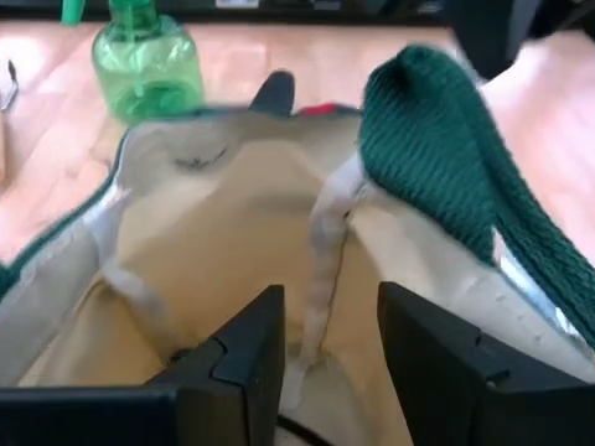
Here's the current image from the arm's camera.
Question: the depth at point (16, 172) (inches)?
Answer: 12.0

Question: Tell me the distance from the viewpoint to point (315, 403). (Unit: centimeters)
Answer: 19.1

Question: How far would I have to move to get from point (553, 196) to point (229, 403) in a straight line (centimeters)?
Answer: 32.6

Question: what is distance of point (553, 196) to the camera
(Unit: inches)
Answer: 12.0

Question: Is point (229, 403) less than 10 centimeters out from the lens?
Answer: yes

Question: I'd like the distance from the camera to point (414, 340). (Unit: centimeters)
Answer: 8.1

